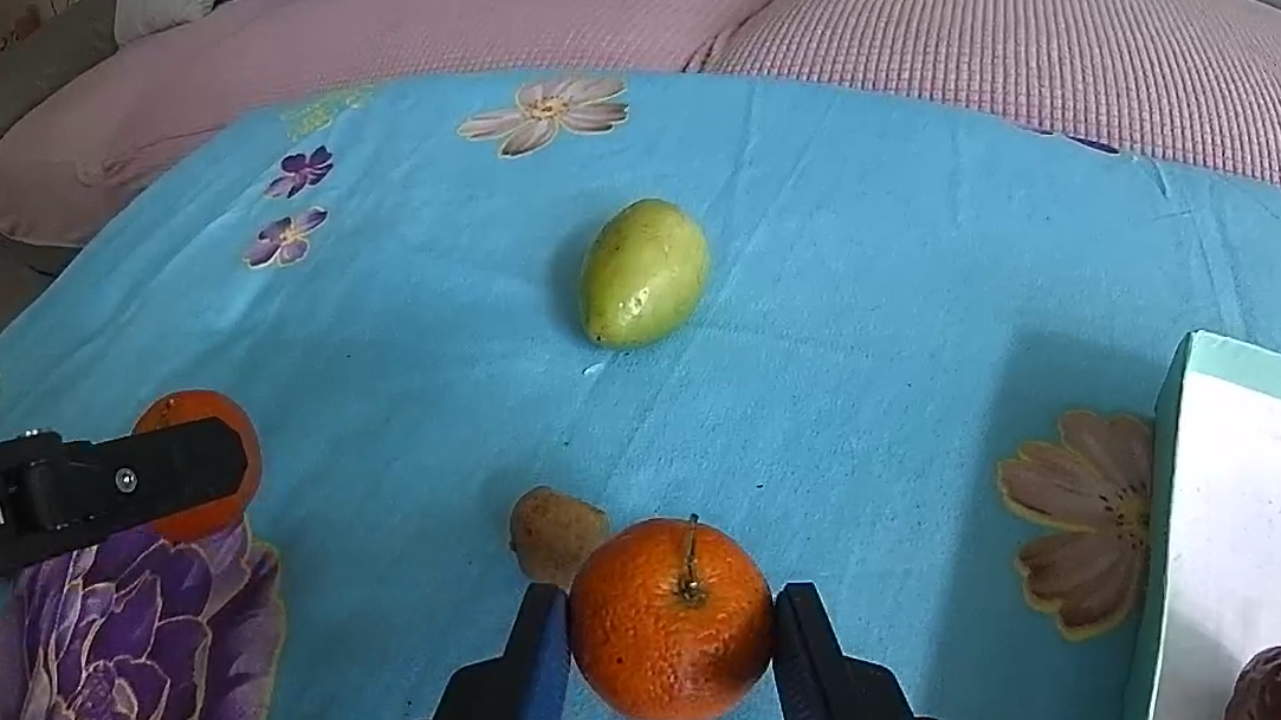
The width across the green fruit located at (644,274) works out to 1.3 in.
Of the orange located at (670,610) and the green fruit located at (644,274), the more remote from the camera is the green fruit.
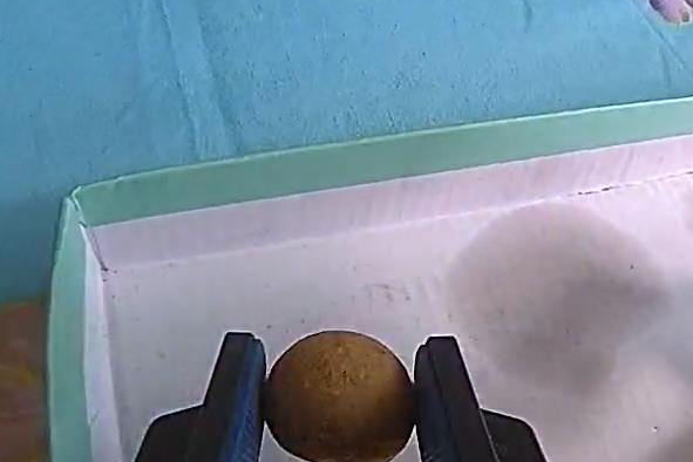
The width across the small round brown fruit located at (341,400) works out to 1.0 in.
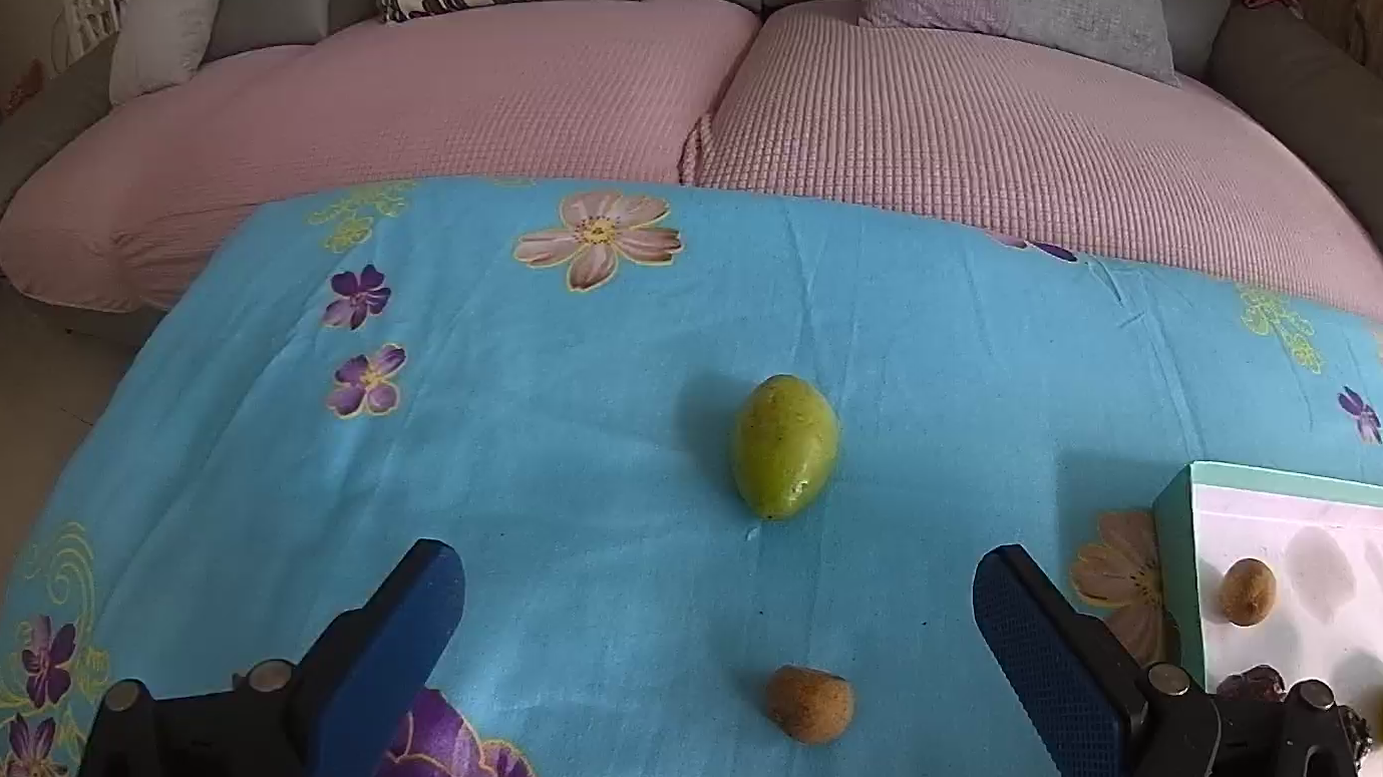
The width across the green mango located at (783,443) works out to 1.4 in.
